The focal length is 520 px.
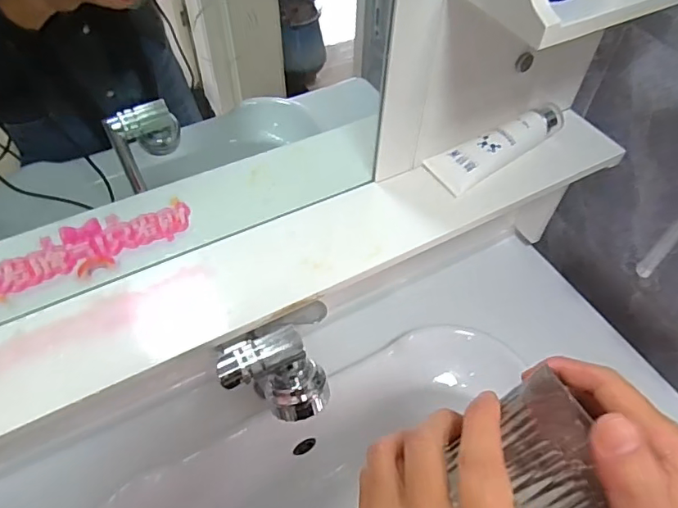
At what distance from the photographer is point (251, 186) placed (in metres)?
0.554

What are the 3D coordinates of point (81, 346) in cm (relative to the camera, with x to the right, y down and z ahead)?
(-21.4, 7.7, 43.4)

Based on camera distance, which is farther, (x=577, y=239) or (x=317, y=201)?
(x=577, y=239)

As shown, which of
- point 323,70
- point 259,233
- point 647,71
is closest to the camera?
point 259,233

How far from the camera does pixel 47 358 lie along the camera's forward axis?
0.424 m

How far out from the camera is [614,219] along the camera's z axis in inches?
27.87

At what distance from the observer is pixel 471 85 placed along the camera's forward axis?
52.0 centimetres

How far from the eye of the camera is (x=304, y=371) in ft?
1.302

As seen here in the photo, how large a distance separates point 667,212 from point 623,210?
0.057 meters

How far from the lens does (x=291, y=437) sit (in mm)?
632

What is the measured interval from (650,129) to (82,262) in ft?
2.066

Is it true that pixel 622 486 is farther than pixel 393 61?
No

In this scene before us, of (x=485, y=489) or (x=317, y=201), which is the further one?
(x=317, y=201)

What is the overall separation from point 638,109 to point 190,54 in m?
1.911

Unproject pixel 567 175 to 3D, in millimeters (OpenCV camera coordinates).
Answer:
(261, -89, 595)

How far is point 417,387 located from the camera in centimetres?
63.7

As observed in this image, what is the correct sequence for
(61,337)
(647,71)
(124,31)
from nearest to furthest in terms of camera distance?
(61,337) → (647,71) → (124,31)

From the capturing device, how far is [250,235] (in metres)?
0.514

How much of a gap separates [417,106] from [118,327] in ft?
1.107

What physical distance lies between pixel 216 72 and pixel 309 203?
1685mm

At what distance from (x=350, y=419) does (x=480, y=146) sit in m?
0.351

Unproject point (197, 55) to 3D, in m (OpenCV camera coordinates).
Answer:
(-0.574, -0.806, 2.121)

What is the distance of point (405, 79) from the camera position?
1.533 feet
